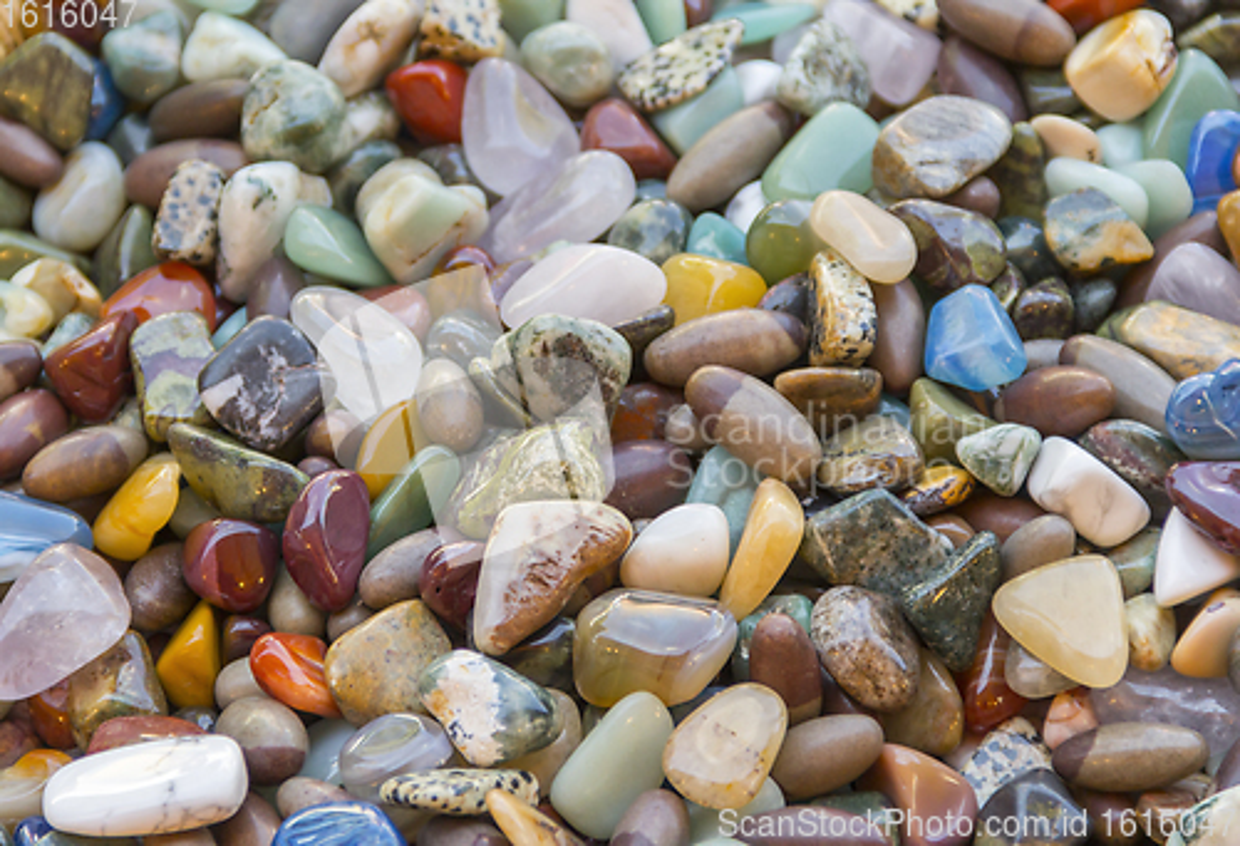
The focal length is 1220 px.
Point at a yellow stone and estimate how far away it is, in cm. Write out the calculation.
Pixel: (762, 547)
Edges: (735, 616), (787, 487)
Apparent size = sqrt((787 - 735)**2 + (616 - 487)**2) = 139 px
Real size ~ 2.2 cm
Depth = focal length * real size / apparent size = 1220 * 2.2 / 139 = 19.3 cm
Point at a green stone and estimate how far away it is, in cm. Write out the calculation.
Pixel: (874, 544)
Edges: (807, 537), (951, 554)
Apparent size = sqrt((951 - 807)**2 + (554 - 537)**2) = 145 px
Real size ~ 2.3 cm
Depth = focal length * real size / apparent size = 1220 * 2.3 / 145 = 19.4 cm
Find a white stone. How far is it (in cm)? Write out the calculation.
Pixel: (150, 787)
Edges: (43, 805), (244, 772)
Apparent size = sqrt((244 - 43)**2 + (805 - 772)**2) = 204 px
Real size ~ 2.8 cm
Depth = focal length * real size / apparent size = 1220 * 2.8 / 204 = 16.7 cm
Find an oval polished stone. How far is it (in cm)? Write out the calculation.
Pixel: (727, 346)
Edges: (646, 358), (804, 333)
Apparent size = sqrt((804 - 646)**2 + (358 - 333)**2) = 160 px
Real size ~ 2.8 cm
Depth = focal length * real size / apparent size = 1220 * 2.8 / 160 = 21.4 cm
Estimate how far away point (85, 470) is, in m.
0.209
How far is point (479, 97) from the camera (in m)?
0.253
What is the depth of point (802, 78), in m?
0.246
